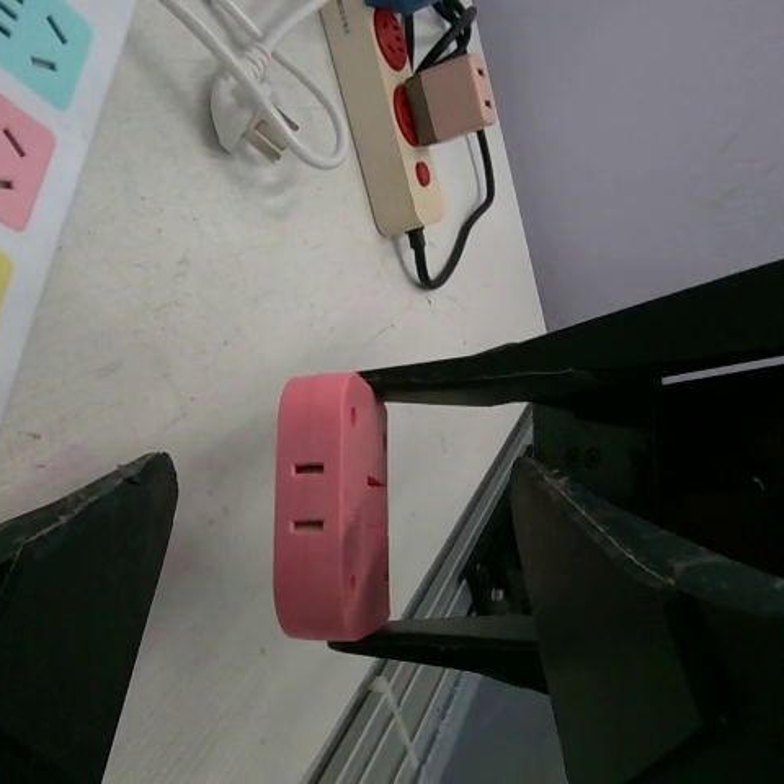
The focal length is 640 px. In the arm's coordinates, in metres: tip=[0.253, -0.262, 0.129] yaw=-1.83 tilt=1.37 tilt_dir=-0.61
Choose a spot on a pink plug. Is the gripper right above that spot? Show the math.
Pink plug: at (330, 507)
Going straight down, the gripper lands at: (340, 470)
Gap right in the picture ≈ -0.004 m
Gap up in the picture ≈ -0.009 m
Picture right, in the arm's axes = (cos(yaw), sin(yaw)) = (cos(-1.83), sin(-1.83)) = (-0.256, -0.967)
Picture up, in the arm's axes = (-sin(yaw), cos(yaw)) = (0.967, -0.256)
Move = gap right × picture right + gap up × picture up = -0.004 × (-0.256, -0.967) + (-0.009) × (0.967, -0.256) = (-0.008, 0.006) m
Goal = tip + move = (0.253, -0.262) + (-0.008, 0.006) = (0.245, -0.256) m
Length of the move = √((-0.008)² + 0.006²) = 0.010 m
Lined up (within 0.02 m)? 0.010 < 0.02, so yes
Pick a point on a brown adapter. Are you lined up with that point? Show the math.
Brown adapter: at (449, 93)
Going straight down, the gripper lands at: (340, 470)
Gap right in the picture ≈ 0.165 m
Gap up in the picture ≈ 0.251 m
Picture right, in the arm's axes = (cos(yaw), sin(yaw)) = (cos(-1.83), sin(-1.83)) = (-0.256, -0.967)
Picture up, in the arm's axes = (-sin(yaw), cos(yaw)) = (0.967, -0.256)
Move = gap right × picture right + gap up × picture up = 0.165 × (-0.256, -0.967) + 0.251 × (0.967, -0.256) = (0.200, -0.224) m
Goal = tip + move = (0.253, -0.262) + (0.200, -0.224) = (0.453, -0.486) m
Length of the move = √(0.200² + (-0.224)²) = 0.300 m
Lined up (within 0.02 m)? 0.300 ≥ 0.02, so no
